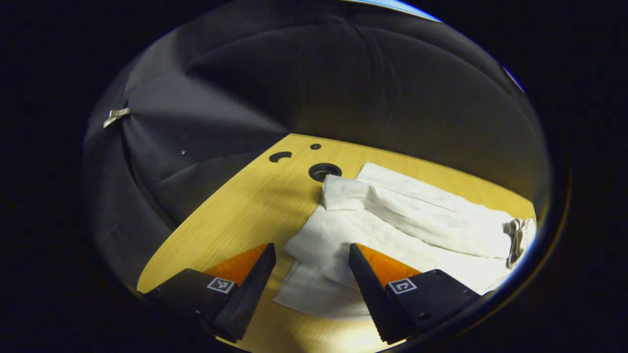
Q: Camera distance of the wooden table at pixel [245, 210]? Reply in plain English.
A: The wooden table at pixel [245, 210] appears at a camera distance of 187 mm.
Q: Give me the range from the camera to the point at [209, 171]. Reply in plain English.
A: The point at [209, 171] has a depth from the camera of 418 mm.
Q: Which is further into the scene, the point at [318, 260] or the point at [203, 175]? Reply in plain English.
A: Comparing the point at [318, 260] with the point at [203, 175], the object at greater depth is the point at [203, 175].
